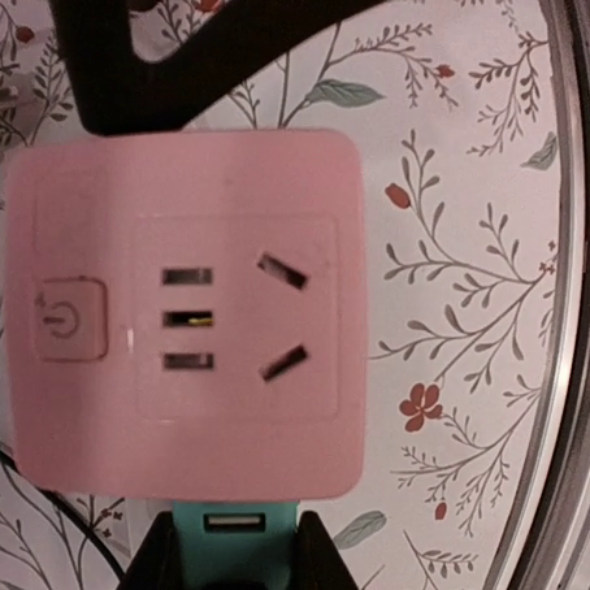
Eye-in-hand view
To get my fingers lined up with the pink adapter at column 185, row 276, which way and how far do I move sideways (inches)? left: 0.3
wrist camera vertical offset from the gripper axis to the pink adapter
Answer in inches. up: 2.5
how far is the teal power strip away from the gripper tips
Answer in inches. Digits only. 0.5
